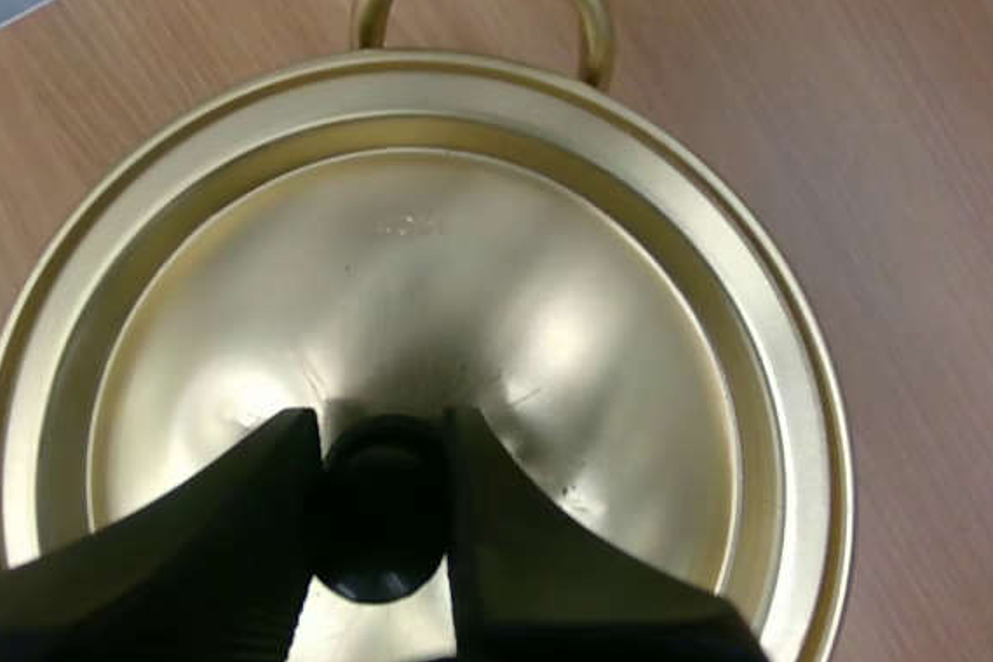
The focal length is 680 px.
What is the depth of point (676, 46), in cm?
21.6
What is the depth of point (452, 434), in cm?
10.9
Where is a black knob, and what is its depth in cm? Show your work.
Location: (380, 523)
Endpoints: (378, 417), (378, 603)
Size in pixels = 603 - 417 = 186 px
Actual size ≈ 3.1 cm
Distance from the camera = focal length * actual size / size in pixels = 680 * 3.1 / 186 = 11.3 cm
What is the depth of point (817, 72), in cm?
21.3
